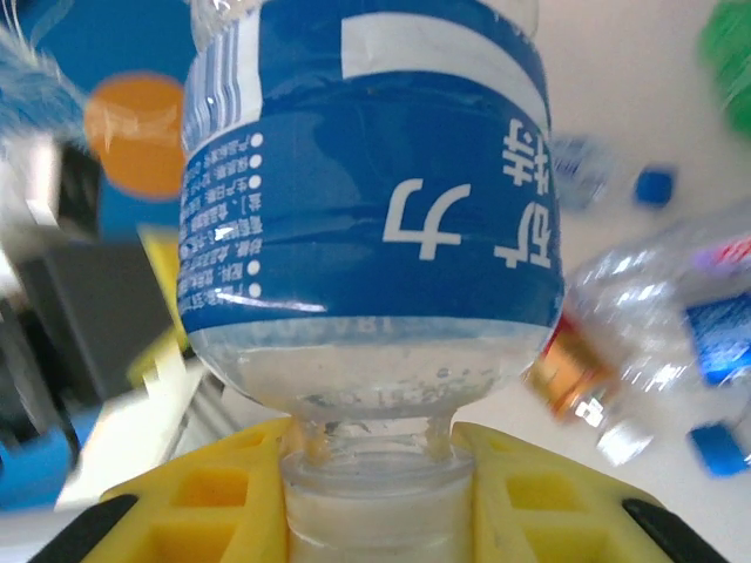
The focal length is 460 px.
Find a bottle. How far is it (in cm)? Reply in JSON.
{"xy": [371, 278], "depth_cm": 6.0}
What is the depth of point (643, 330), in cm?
32.0
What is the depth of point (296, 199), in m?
0.062
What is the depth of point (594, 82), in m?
0.475
